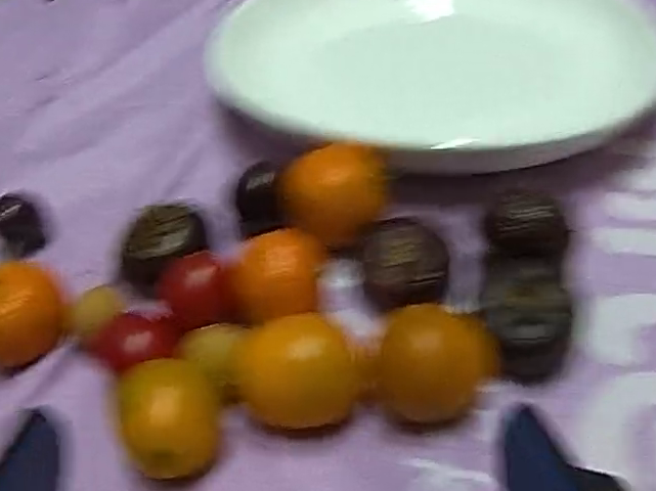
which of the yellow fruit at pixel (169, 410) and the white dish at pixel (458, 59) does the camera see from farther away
white dish
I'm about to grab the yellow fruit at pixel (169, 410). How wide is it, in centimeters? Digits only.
3.0
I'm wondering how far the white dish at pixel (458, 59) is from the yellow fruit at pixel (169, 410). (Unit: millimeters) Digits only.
265
